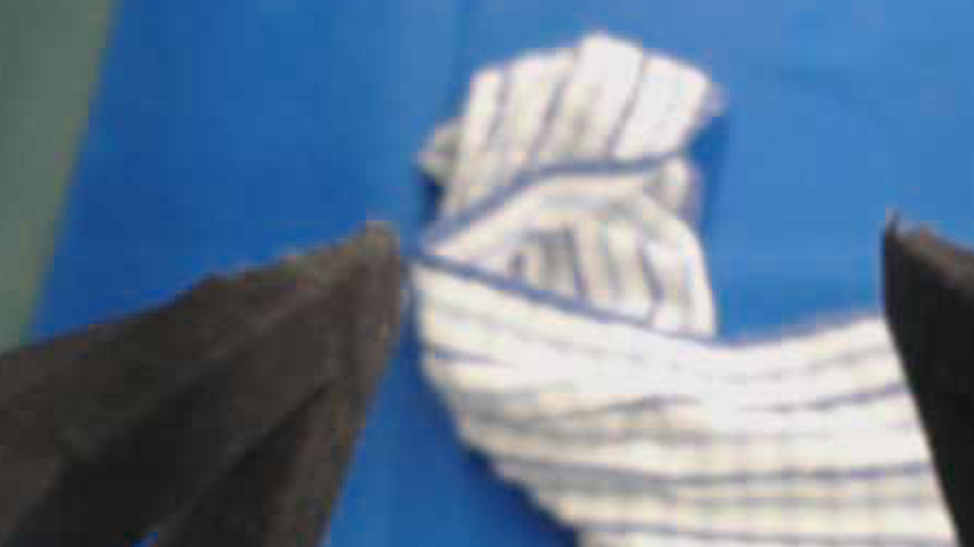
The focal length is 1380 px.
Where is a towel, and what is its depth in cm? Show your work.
Pixel: (665, 439)
Endpoints: (522, 491), (829, 322)
Apparent span = √((829 − 522)² + (491 − 322)²) = 350 px
Real span ≈ 12.3 cm
Distance = focal length × real span / apparent span = 1380 × 12.3 / 350 = 48.5 cm
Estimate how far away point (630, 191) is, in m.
0.51
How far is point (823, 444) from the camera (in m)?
0.44
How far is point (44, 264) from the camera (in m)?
0.55
